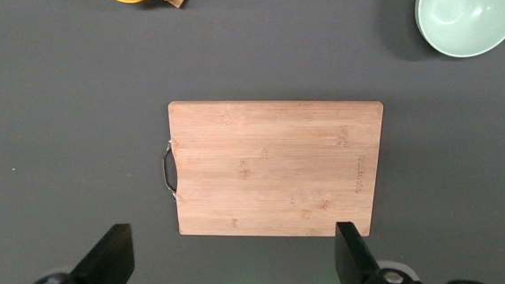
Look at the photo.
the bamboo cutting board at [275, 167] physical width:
327 millimetres
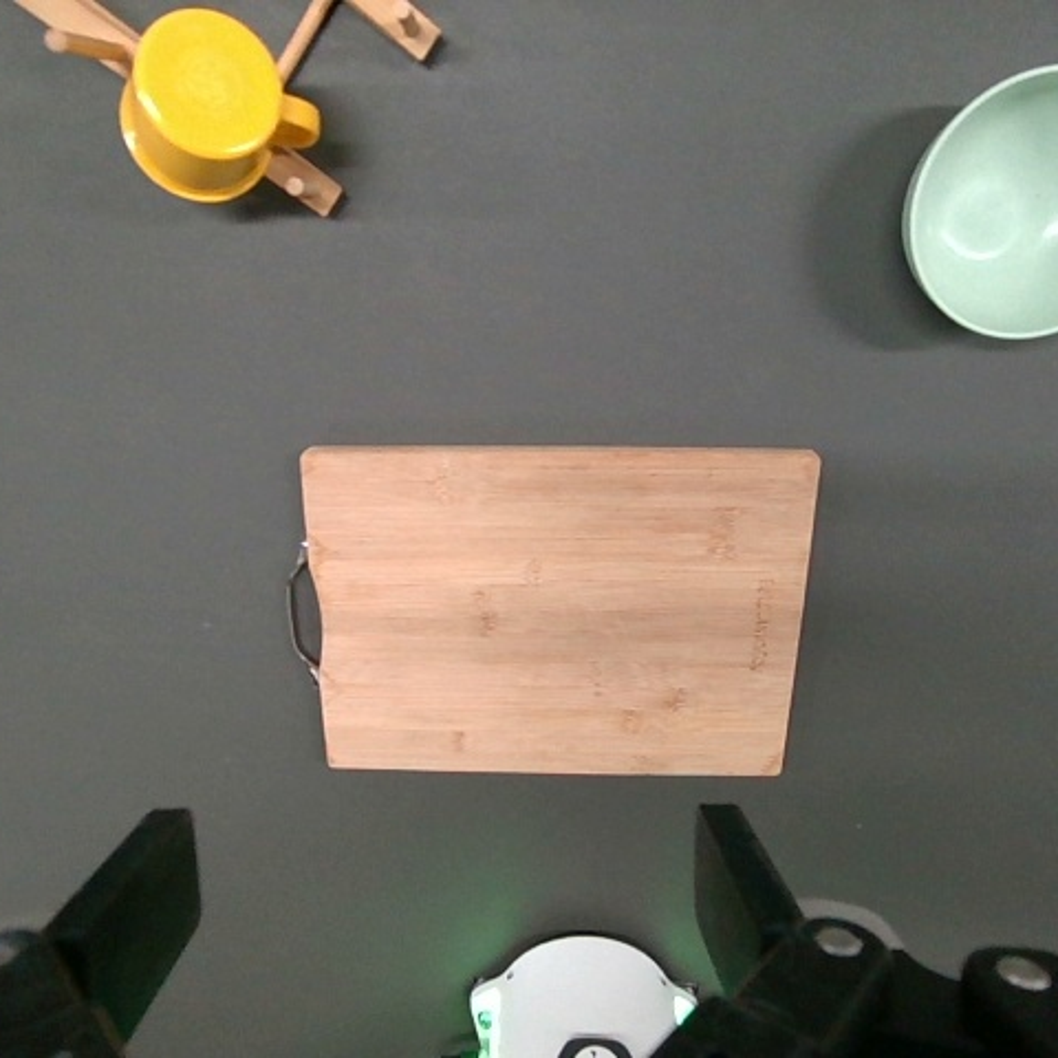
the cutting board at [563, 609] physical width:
328 millimetres
